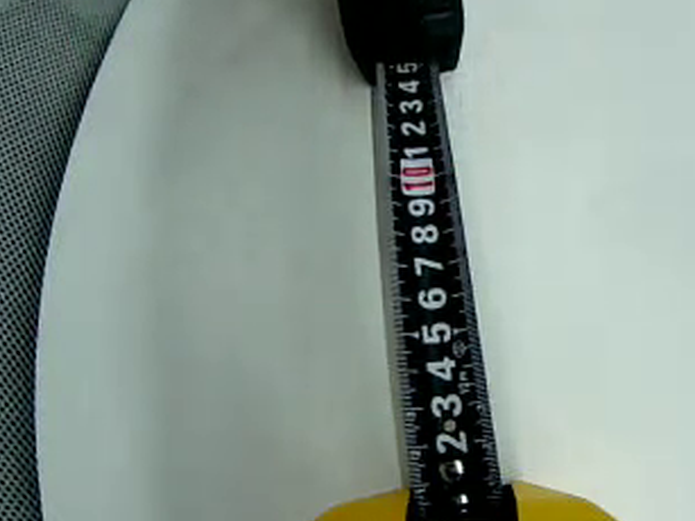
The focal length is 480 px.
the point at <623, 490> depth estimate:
108 mm.
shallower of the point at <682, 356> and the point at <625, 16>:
The point at <682, 356>.
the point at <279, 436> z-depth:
142 mm.
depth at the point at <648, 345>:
120 mm.
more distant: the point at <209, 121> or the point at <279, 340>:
The point at <209, 121>.
